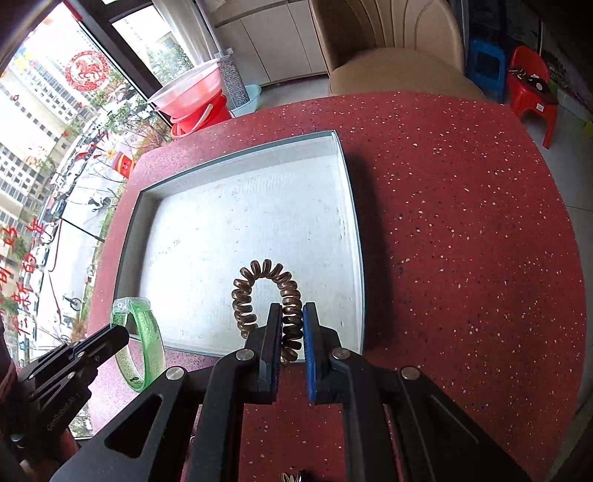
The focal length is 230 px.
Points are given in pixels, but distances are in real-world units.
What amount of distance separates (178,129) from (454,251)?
1.214m

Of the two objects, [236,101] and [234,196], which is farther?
[236,101]

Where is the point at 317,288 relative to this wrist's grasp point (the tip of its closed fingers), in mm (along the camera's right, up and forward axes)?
(21, 6, 63)

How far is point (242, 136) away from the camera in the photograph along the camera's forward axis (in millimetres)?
307

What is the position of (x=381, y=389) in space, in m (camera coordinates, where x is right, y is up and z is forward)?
(0.030, -0.045, 0.061)

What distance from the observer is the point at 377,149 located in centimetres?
22.8

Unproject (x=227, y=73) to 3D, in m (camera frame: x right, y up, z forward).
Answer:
(-0.373, 1.058, 1.000)

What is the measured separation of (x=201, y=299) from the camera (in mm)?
223

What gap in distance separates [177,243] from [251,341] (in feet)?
0.716

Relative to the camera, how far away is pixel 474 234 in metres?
0.164

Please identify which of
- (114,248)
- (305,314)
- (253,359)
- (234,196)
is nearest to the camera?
(253,359)

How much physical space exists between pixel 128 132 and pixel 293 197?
3.665 m

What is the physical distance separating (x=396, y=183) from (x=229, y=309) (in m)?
0.209

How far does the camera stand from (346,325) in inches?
6.88

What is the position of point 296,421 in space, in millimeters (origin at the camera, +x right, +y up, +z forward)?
(5, -145, 157)

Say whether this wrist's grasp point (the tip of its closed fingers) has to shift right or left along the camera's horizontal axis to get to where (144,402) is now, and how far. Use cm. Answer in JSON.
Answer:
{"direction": "left", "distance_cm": 4.6}

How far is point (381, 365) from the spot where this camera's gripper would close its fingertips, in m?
0.093

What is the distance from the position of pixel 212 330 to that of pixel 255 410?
90 mm

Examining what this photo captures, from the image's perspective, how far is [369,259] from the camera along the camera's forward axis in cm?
19.0

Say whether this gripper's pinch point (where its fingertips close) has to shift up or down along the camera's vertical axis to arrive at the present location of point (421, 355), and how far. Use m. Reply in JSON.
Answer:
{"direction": "down", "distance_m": 0.046}

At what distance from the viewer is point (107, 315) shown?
27.2cm

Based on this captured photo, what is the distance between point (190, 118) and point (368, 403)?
1.138 m

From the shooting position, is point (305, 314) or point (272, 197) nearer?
point (305, 314)

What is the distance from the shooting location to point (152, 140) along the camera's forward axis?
7.560ft

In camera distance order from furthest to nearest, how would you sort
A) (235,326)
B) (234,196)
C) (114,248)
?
1. (114,248)
2. (234,196)
3. (235,326)

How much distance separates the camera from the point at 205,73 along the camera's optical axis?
689mm
